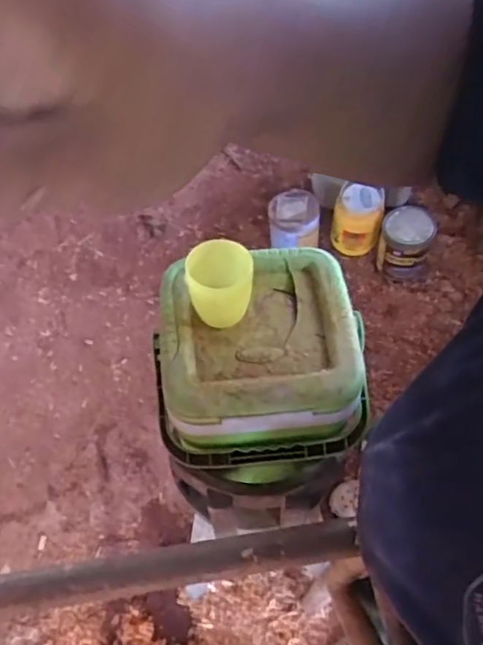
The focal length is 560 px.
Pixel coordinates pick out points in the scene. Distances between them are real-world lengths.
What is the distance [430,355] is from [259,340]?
3.965 ft

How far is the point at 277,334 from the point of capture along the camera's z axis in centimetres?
76.8

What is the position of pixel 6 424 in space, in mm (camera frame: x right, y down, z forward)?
(-732, 318, 1718)

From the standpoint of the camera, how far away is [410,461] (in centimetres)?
37.6

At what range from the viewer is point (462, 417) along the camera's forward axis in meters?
0.308

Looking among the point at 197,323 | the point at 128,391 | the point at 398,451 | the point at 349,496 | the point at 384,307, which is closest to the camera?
the point at 398,451

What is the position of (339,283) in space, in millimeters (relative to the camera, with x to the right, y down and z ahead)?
(141, -56, 811)

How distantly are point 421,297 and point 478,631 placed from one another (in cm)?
176.6

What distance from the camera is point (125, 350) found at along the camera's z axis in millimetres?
1854

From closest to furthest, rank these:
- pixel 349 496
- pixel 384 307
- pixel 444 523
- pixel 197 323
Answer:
pixel 444 523 < pixel 197 323 < pixel 349 496 < pixel 384 307

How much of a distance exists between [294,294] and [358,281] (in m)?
1.239

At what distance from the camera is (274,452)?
781mm

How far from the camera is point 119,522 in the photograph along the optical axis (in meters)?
1.479

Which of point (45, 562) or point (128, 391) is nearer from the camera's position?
point (45, 562)

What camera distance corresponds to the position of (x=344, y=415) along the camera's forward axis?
29.10 inches

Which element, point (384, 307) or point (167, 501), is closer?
point (167, 501)

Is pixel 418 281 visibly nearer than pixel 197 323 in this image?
No

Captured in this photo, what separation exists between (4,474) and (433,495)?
150.6 centimetres

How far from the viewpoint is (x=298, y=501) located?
0.823 m

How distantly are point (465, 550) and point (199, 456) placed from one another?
1.732 feet

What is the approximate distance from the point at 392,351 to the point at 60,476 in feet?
3.536

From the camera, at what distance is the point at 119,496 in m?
1.499

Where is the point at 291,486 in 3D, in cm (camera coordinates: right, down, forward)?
(7.6, 25.0, 83.9)
